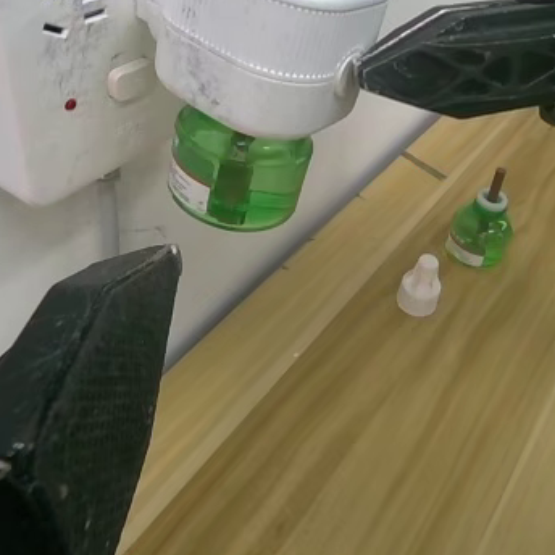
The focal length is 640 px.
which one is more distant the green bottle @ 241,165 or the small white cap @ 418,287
the small white cap

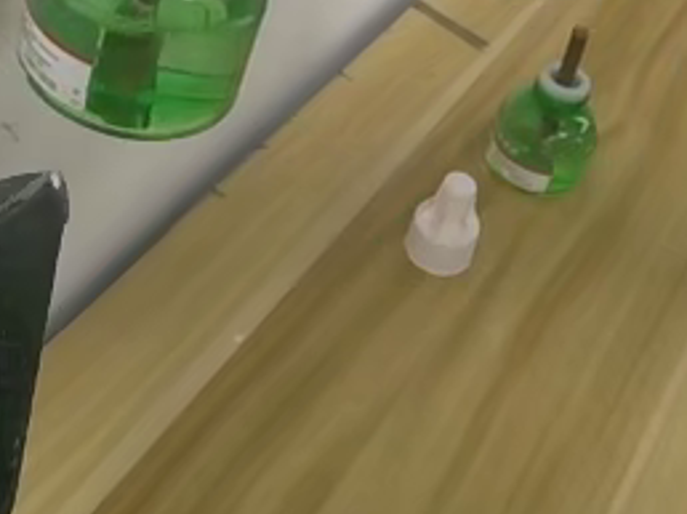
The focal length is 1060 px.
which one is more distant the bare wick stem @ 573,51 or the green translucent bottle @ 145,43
the bare wick stem

